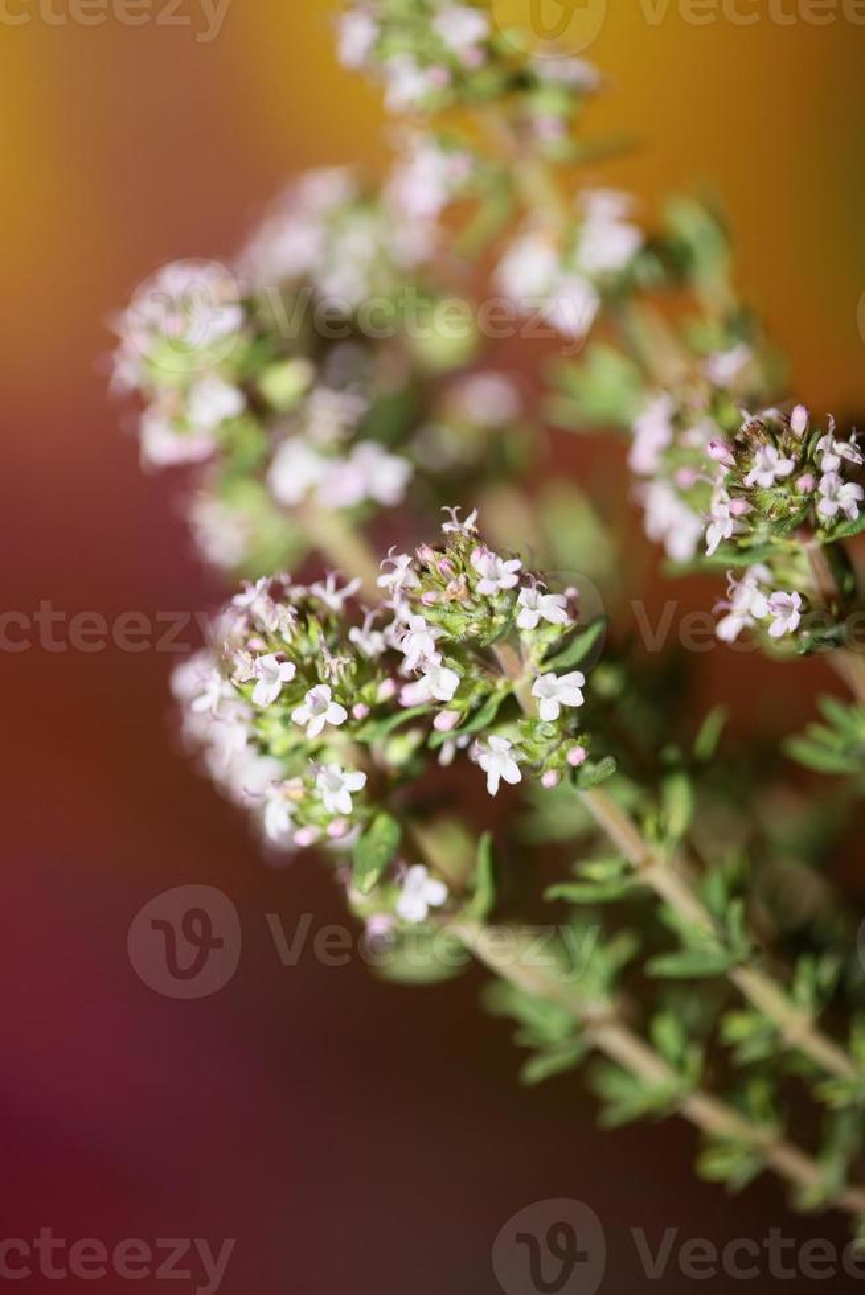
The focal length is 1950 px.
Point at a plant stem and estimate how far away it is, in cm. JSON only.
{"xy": [705, 923], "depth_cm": 18.6}
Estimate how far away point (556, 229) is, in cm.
21.8
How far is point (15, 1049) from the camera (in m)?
0.28
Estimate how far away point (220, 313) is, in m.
0.20
